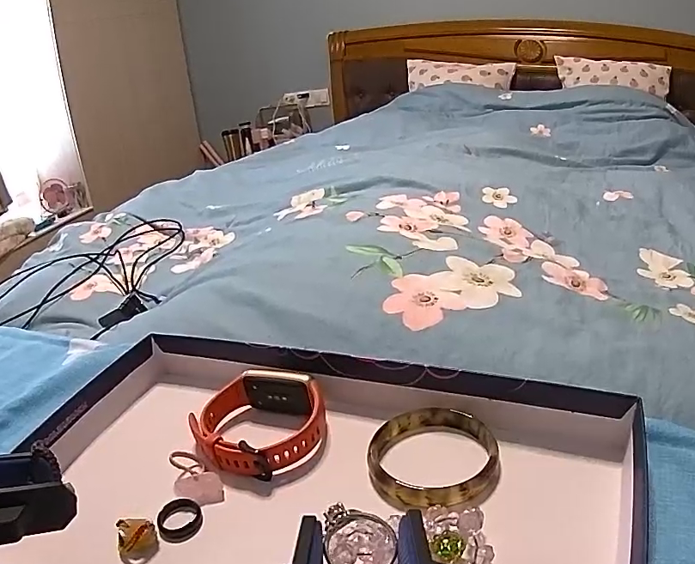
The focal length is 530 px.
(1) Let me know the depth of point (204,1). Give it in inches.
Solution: 100.3 in
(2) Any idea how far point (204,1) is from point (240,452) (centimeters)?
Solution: 294.1 cm
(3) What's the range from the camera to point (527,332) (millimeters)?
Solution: 457 mm
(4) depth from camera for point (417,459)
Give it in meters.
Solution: 0.239 m
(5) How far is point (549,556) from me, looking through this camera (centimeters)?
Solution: 17.7 cm
